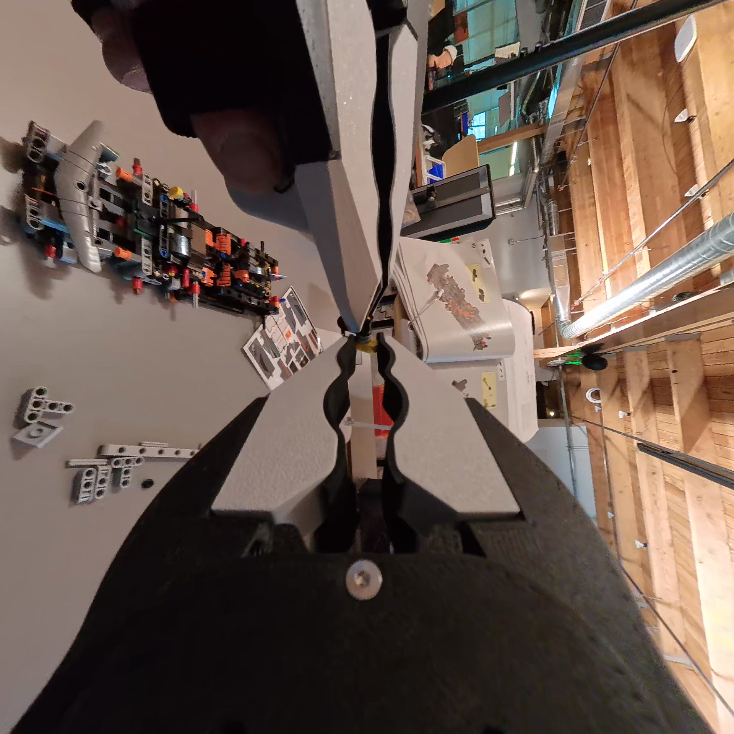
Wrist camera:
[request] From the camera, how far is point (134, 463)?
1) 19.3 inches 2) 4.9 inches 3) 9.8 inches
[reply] 3
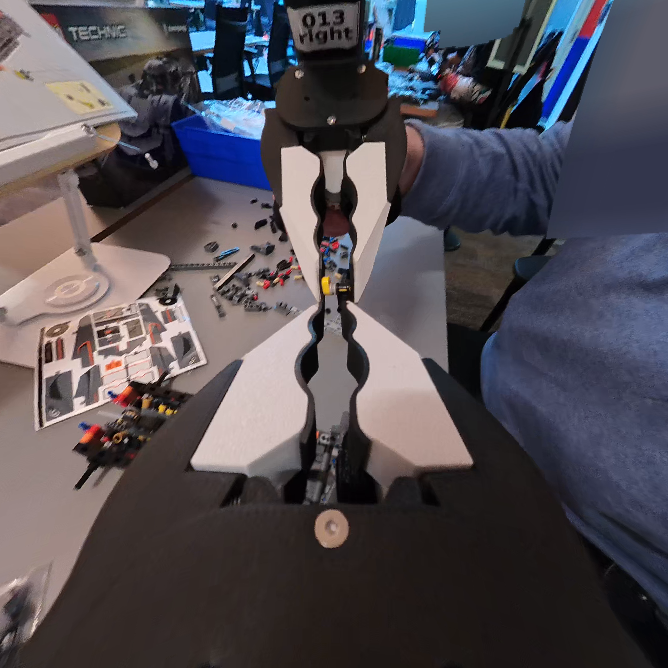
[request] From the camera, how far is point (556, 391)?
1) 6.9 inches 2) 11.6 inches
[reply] 2
